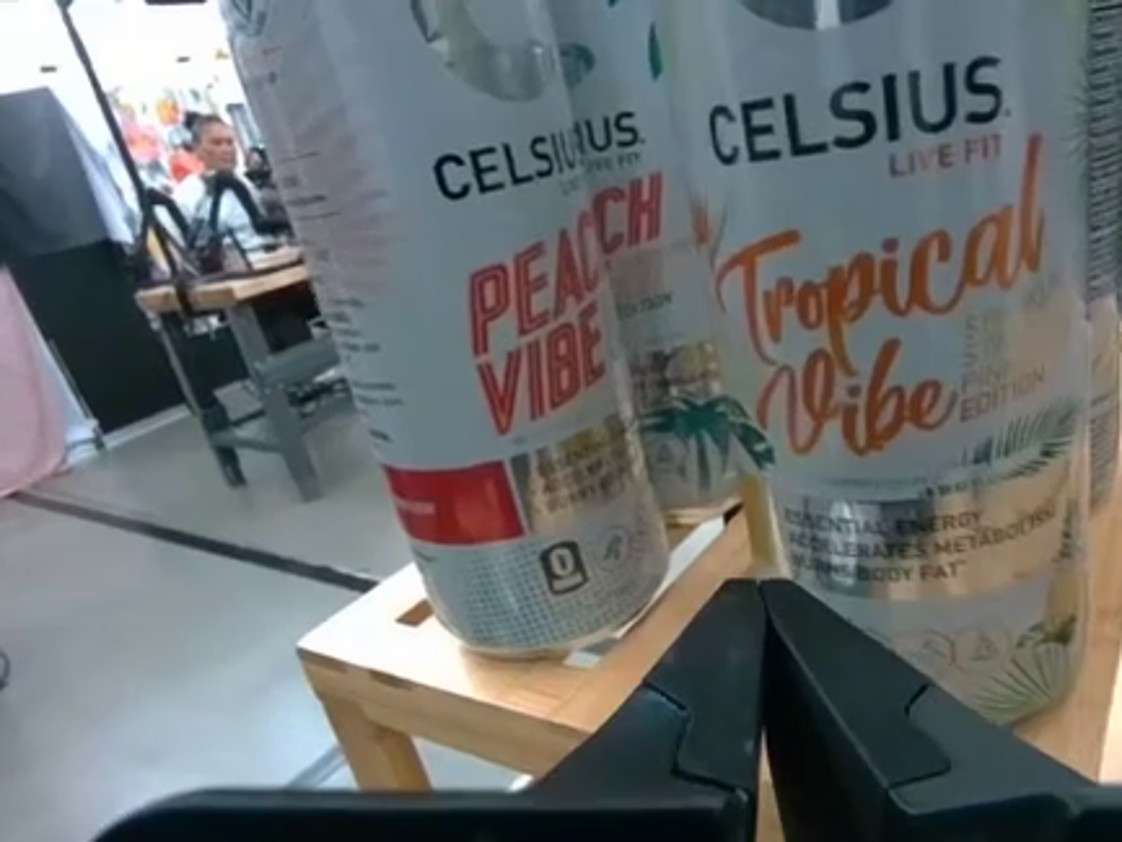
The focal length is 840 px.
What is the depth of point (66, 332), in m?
3.868
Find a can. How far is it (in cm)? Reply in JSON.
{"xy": [408, 91], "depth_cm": 13.2}
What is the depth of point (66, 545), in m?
3.189
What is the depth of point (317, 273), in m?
0.153
